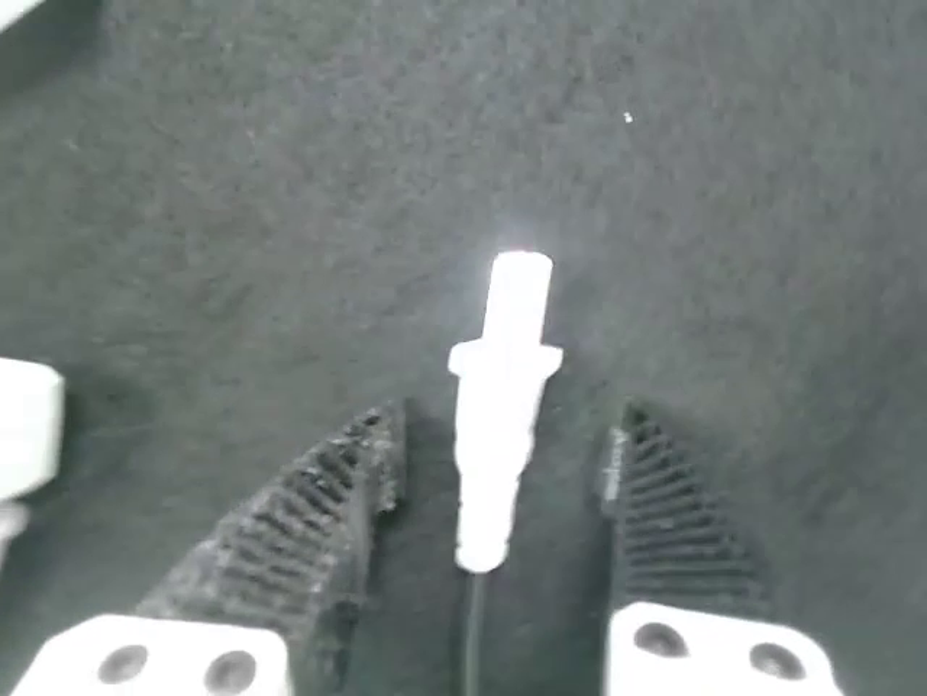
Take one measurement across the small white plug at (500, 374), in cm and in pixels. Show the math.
Real size ≈ 5.3 cm
Endpoints: (456, 530), (535, 253)
Apparent size = √((535 - 456)² + (530 - 253)²) = 288 px
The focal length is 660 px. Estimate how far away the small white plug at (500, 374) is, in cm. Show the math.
Distance = focal length · real size / apparent size = 660 · 5.3 / 288 = 12.1 cm
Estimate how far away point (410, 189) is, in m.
0.12
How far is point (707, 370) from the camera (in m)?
0.13
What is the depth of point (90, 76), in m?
0.12
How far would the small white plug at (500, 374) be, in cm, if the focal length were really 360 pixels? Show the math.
Distance = focal length · real size / apparent size = 360 · 5.3 / 288 = 6.6 cm
